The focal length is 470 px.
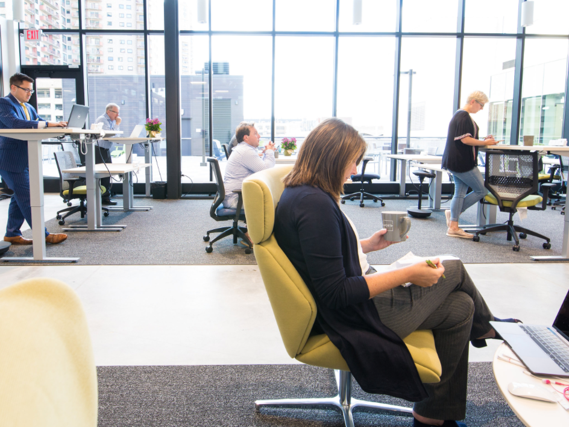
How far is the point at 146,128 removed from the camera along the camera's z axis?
278 inches

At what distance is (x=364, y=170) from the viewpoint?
7.27m

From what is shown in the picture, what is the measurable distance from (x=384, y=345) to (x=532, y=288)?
2433mm

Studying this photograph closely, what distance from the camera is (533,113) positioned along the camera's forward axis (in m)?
8.76

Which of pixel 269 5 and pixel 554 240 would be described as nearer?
pixel 554 240

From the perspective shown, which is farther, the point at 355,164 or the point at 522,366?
the point at 355,164

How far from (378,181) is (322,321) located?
7.50m

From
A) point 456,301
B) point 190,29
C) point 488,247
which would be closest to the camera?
point 456,301

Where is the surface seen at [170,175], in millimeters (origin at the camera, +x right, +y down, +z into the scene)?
(-1943, -643, 7908)

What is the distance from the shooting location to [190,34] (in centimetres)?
804

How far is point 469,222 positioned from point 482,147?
5.35ft

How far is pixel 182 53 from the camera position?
8.01 m

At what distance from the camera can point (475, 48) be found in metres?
8.44

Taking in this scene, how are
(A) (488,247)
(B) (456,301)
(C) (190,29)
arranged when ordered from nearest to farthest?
(B) (456,301), (A) (488,247), (C) (190,29)

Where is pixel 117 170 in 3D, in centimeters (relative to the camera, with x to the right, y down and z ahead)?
(-181, -47, 498)

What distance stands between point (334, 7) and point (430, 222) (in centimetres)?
440

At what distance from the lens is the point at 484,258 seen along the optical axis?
14.0 ft

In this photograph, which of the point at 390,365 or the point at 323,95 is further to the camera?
the point at 323,95

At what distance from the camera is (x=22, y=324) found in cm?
43

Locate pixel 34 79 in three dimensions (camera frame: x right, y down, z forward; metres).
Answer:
(-4.32, -2.32, 7.83)

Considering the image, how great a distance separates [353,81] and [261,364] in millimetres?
7073

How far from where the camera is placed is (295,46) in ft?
27.2

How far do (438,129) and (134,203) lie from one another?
18.2 ft
